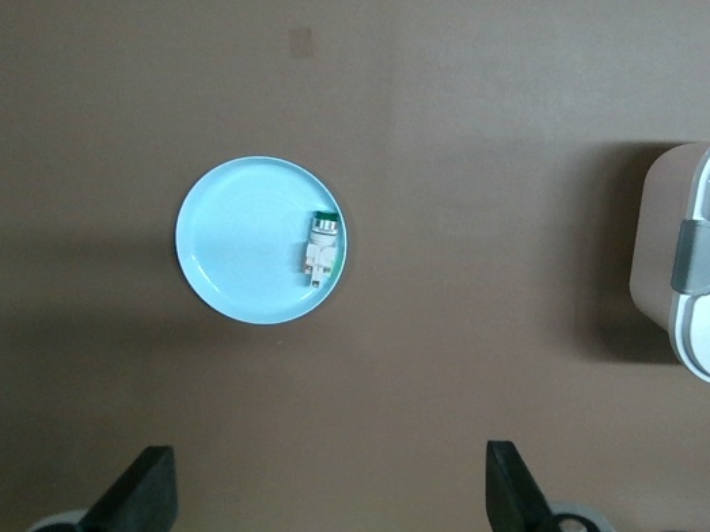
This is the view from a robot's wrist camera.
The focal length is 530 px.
pixel [574, 145] z distance from camera	56.5 cm.
depth at pixel [697, 211]	43.4 cm.
pixel [219, 190] depth	57.4 cm.
pixel [530, 111] depth value	55.7 cm.
pixel [629, 196] range from camera	57.6 cm.
pixel [75, 120] depth estimate	56.0 cm.
